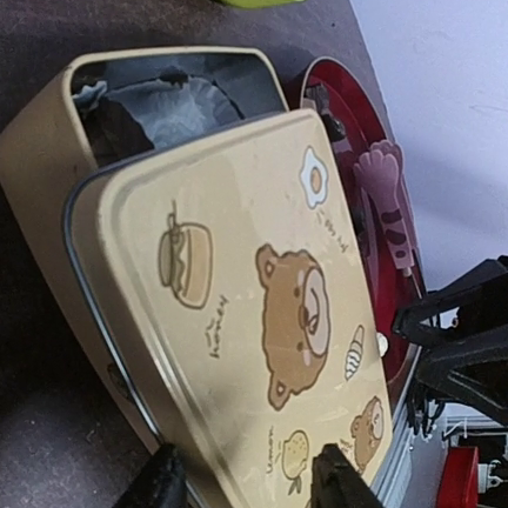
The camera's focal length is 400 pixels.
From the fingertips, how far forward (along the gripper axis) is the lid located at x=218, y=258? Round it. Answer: ~3 cm.
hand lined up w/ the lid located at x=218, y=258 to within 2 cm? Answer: No.
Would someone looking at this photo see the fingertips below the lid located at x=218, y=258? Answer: Yes.
